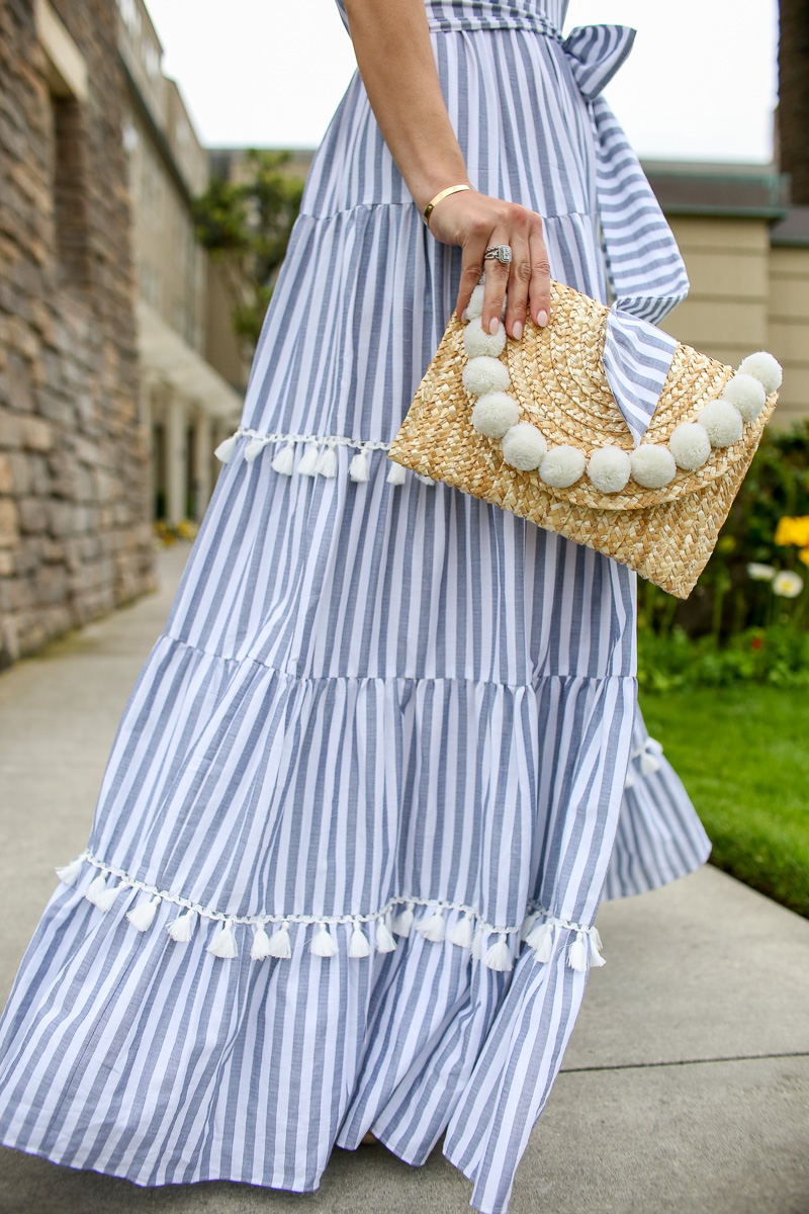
Question: I'd like the real length of the straw clutch, please.
Options: 35 millimetres | 71 millimetres | 144 millimetres | 290 millimetres
Answer: 290 millimetres

